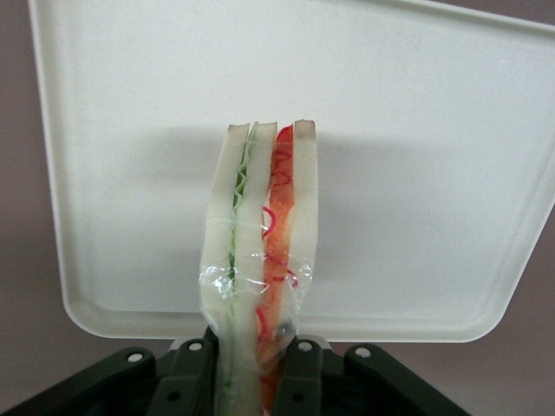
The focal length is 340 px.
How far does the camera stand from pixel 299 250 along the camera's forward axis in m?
0.118

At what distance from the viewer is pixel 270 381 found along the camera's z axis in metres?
0.110

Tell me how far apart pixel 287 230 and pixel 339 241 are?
0.524 ft

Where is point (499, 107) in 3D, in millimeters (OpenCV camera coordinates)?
(162, -77, 246)

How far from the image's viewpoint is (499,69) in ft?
0.773

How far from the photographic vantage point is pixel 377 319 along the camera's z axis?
0.307 m

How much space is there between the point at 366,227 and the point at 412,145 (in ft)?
0.235

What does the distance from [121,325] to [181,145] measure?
0.520ft

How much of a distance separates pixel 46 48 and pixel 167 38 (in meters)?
0.071

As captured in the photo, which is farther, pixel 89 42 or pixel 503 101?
pixel 503 101

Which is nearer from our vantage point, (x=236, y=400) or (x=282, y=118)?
(x=236, y=400)

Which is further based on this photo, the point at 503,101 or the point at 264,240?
the point at 503,101

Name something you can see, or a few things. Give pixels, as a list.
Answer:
- film-wrapped triangular white-bread sandwich (260, 286)

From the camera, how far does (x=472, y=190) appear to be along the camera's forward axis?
0.269 m

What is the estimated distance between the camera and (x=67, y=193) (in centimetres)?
23.1

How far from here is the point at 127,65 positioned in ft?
0.678

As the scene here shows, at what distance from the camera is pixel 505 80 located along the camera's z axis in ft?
0.784

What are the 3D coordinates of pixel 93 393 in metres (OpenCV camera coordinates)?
(-0.052, 0.051, 0.093)
